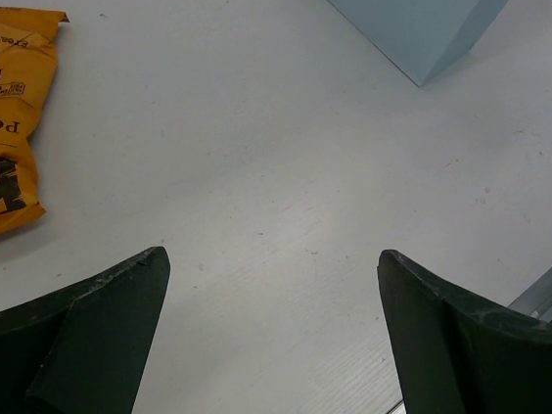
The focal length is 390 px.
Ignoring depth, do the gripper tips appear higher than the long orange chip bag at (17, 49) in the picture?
No
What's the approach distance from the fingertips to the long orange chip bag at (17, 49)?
28.7 centimeters
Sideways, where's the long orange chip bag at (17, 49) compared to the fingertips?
Left by 26.7 centimeters
